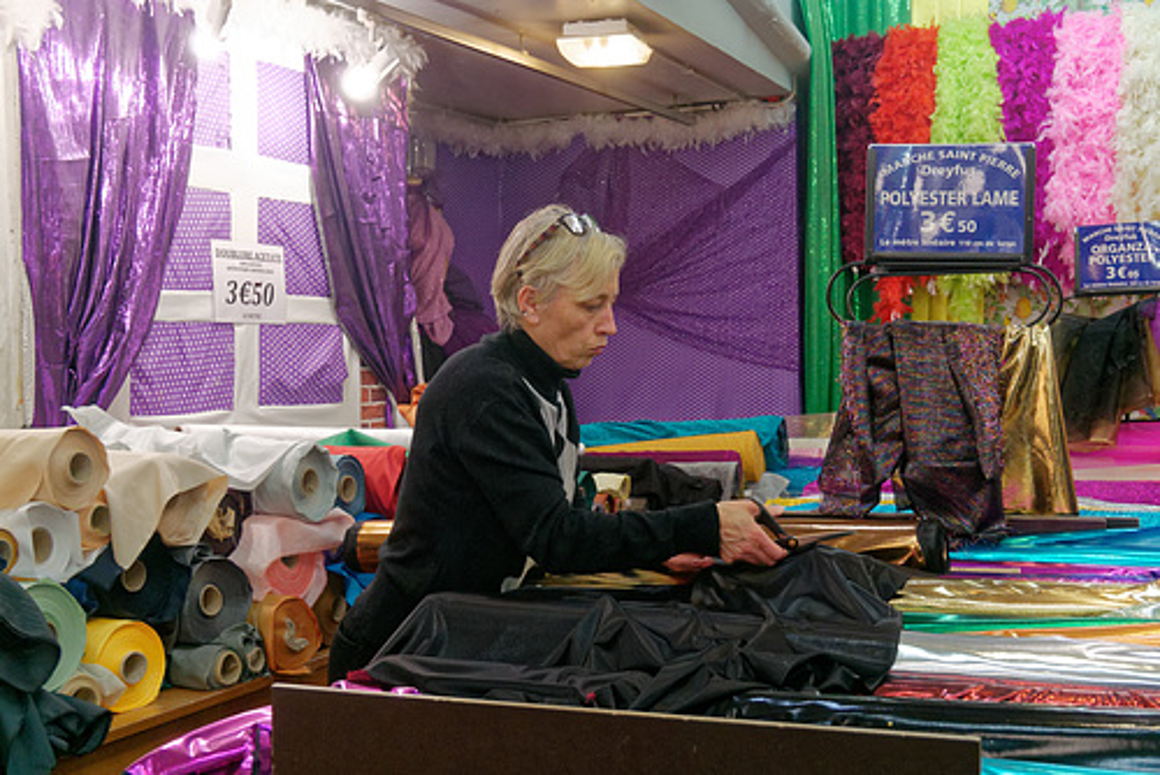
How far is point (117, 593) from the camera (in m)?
3.341
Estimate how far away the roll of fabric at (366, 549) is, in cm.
271.9
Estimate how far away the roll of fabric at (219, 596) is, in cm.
352.7
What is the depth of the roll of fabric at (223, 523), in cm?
368.8
